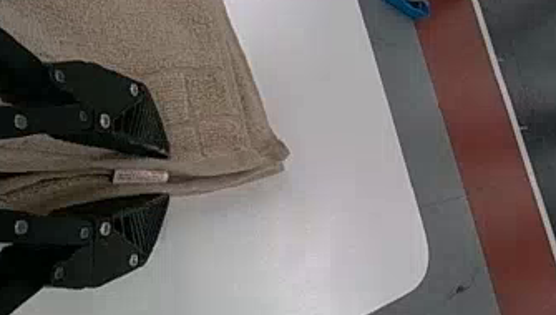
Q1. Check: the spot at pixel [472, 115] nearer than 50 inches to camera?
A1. no

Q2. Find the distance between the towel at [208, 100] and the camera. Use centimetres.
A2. The depth is 22 centimetres.

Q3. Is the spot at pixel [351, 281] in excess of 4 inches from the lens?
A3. yes

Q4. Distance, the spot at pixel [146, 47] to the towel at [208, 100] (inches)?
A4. I'd say 2 inches.

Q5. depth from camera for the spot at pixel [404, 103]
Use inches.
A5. It's about 69 inches away.

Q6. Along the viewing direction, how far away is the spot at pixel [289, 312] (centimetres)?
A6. About 23 centimetres.

